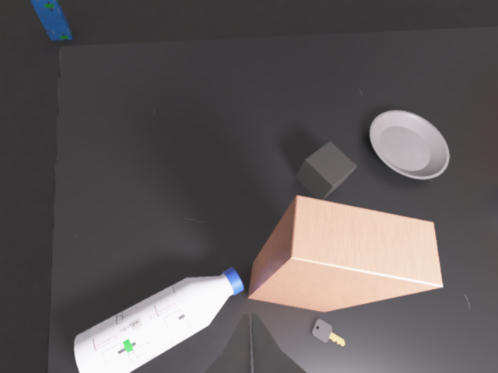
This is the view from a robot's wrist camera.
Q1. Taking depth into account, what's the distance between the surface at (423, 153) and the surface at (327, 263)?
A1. 43.8cm.

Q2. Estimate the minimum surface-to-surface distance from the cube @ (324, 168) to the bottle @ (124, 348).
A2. 17.4cm.

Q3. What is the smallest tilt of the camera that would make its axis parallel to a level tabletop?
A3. 62°.

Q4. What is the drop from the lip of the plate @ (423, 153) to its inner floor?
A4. 1.5cm.

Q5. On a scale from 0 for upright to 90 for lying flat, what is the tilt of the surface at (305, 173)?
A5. 0°.

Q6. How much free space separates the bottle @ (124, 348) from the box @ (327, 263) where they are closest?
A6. 1.0cm.

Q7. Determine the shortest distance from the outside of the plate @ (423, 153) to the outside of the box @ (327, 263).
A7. 21.2cm.

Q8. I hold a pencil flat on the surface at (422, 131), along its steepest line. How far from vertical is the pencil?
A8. 56°.

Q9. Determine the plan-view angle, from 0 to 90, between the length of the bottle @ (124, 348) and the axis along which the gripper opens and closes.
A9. 27°.

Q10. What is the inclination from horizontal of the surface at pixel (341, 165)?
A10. 0°.

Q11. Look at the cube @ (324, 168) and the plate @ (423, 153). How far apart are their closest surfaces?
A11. 7.5cm.

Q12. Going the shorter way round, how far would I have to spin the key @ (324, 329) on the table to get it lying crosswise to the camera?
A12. 30°.

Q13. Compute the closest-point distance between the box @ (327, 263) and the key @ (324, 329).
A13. 1.0cm.

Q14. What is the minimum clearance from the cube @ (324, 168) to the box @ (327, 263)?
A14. 11.1cm.

